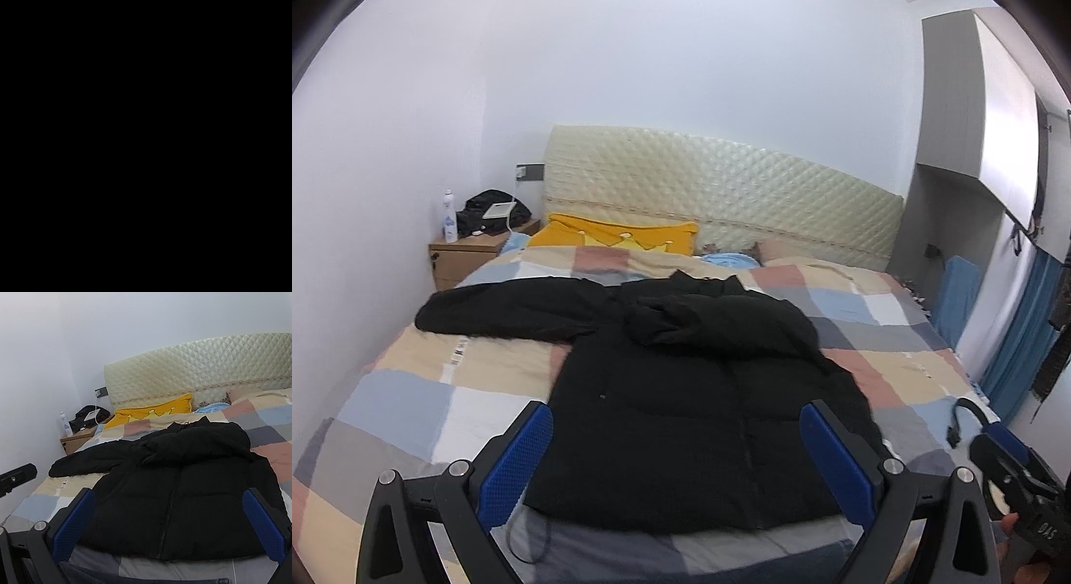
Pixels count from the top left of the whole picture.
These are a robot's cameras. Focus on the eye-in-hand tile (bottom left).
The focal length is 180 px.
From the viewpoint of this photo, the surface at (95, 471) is 762 mm away.
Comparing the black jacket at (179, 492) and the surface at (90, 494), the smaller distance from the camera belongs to the surface at (90, 494).
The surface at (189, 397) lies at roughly 1210 mm from the camera.
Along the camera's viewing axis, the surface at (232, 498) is 357 mm out.
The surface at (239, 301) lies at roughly 891 mm from the camera.
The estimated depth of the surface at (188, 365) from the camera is 1181 mm.
